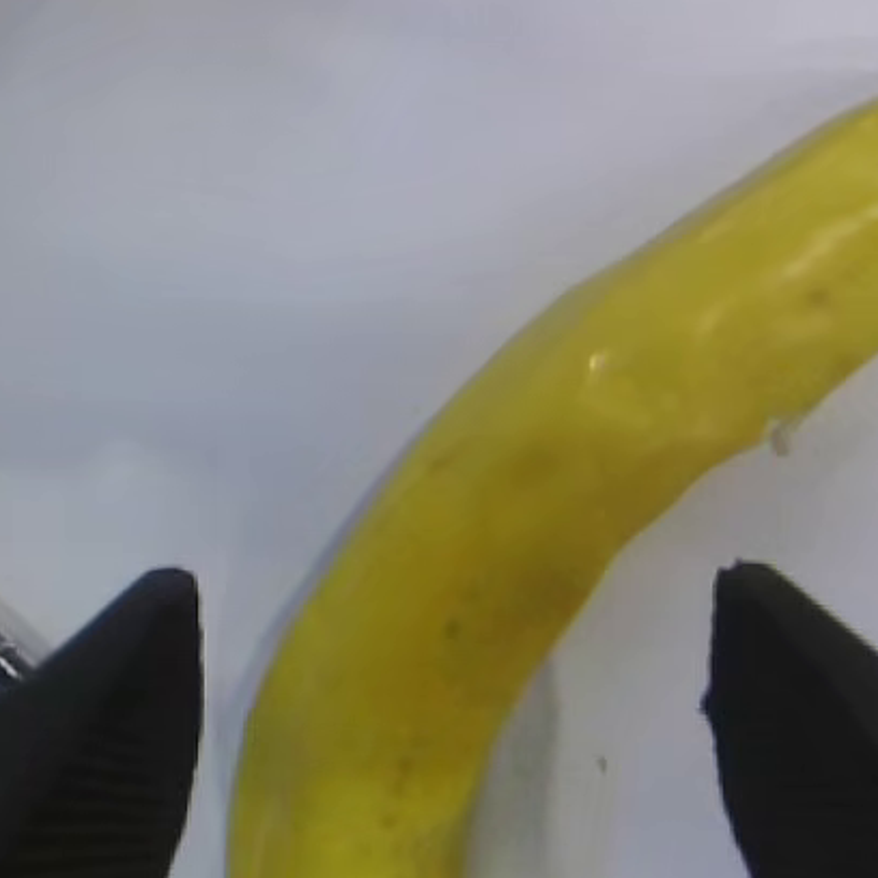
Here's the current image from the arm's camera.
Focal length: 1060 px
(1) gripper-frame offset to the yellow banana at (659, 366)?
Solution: Shift 28 mm right, 21 mm up and 33 mm forward.
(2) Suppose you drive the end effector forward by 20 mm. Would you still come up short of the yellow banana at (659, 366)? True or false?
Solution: True.
